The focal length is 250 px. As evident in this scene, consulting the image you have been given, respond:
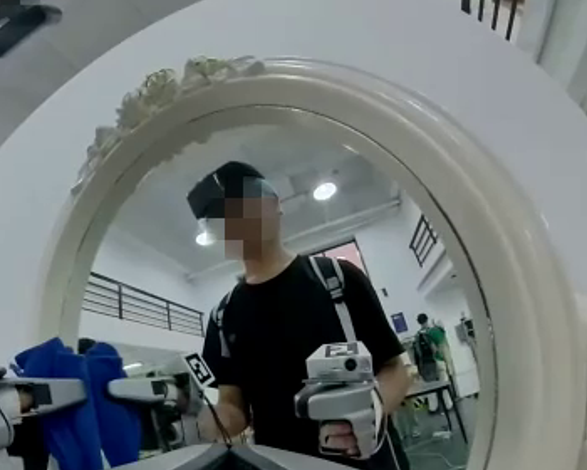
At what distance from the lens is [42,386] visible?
113 millimetres

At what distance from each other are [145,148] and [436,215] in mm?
347

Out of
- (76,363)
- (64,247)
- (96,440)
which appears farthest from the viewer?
(64,247)

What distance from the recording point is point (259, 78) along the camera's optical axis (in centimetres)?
26.6

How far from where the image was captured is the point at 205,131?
333 mm

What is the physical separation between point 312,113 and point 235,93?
0.306ft

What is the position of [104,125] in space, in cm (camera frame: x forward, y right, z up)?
(30.5, -25.2, 17.6)

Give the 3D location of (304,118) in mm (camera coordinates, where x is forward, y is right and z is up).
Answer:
(273, 14, 121)

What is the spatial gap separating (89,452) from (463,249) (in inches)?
13.90

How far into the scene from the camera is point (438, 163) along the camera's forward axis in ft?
0.59

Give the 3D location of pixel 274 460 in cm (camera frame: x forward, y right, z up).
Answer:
(6.9, -0.3, -8.1)

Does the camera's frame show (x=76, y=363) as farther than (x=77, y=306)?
No

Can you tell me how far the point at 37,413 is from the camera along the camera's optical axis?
0.10 metres

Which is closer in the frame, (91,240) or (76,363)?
(76,363)

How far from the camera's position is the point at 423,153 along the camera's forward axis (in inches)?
7.46

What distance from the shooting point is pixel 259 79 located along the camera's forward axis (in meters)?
0.27

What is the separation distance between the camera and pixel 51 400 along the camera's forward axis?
113 mm

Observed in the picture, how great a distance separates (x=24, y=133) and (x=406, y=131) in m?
1.70

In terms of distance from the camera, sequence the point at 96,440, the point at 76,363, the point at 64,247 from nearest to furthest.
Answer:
the point at 96,440 < the point at 76,363 < the point at 64,247

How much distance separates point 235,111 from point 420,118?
20.5cm

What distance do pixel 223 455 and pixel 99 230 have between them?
368 mm

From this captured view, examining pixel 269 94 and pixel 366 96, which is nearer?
pixel 366 96

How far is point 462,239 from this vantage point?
17.8 centimetres
